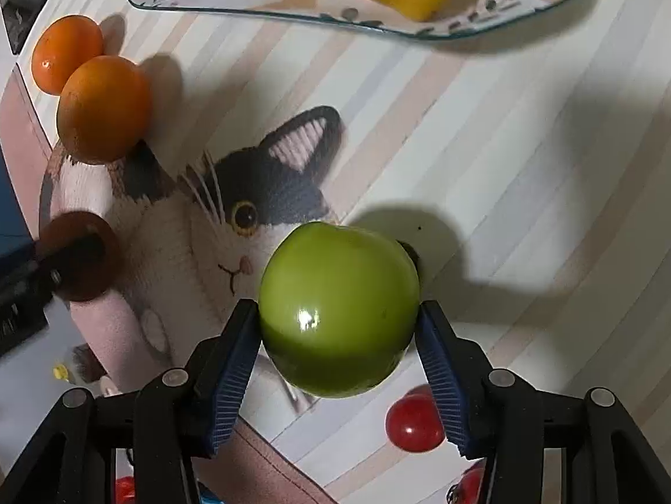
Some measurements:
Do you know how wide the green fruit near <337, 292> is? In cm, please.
roughly 4.8 centimetres
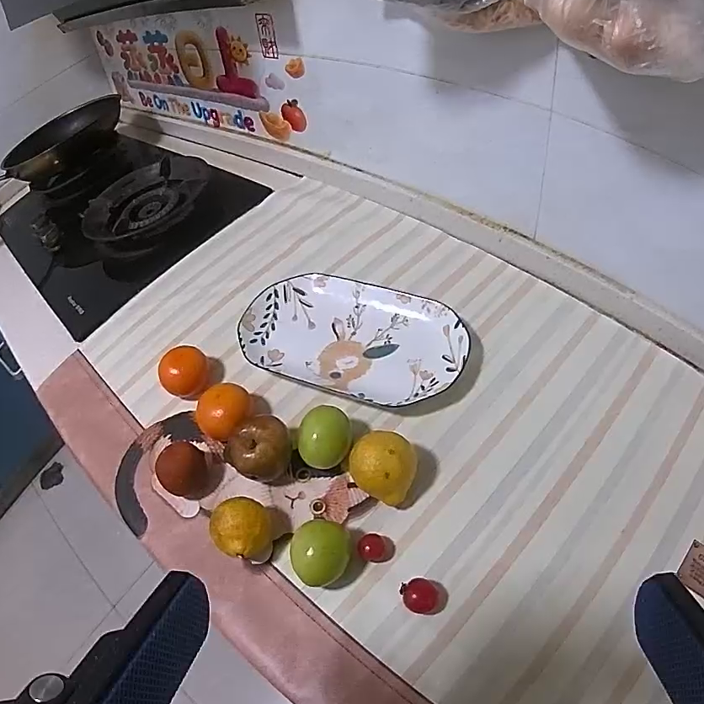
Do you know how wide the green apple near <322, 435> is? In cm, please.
roughly 5.2 centimetres
